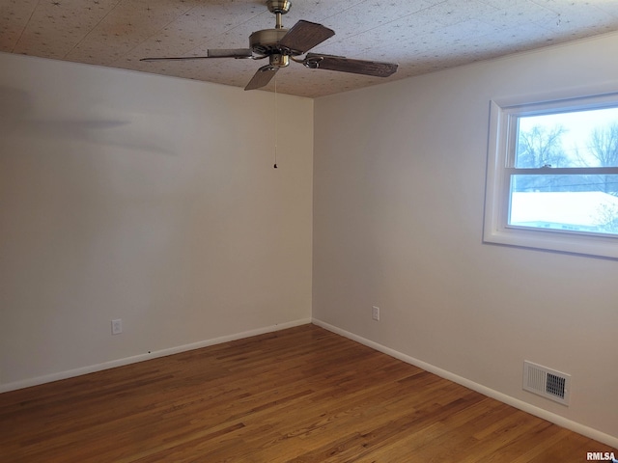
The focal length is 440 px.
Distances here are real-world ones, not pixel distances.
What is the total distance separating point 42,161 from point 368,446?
2.92 meters

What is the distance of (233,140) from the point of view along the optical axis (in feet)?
13.1

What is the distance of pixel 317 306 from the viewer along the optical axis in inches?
185

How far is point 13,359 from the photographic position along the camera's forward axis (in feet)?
10.3

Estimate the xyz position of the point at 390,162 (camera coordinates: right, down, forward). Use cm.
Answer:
(70, -59, 375)

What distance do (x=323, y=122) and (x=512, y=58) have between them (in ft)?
6.34

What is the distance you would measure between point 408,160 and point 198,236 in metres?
1.93

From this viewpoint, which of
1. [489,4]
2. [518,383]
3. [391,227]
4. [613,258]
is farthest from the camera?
[391,227]

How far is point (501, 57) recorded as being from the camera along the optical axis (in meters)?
2.91

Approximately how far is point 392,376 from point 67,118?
314 cm

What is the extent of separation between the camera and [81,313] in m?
3.38

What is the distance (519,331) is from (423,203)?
3.84 ft

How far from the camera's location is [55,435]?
2615 mm

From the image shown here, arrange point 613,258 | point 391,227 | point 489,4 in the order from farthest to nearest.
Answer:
point 391,227 → point 613,258 → point 489,4

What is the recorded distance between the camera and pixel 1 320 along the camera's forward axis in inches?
121

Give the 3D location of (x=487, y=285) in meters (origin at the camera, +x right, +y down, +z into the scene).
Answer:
(1.26, 0.38, 3.11)

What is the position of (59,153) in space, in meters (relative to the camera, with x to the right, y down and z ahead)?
(-1.82, -0.57, 3.21)

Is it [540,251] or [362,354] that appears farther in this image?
[362,354]

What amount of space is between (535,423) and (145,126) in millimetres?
3530

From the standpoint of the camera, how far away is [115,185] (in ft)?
11.3

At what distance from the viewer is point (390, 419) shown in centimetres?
284

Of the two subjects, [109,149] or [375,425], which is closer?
[375,425]
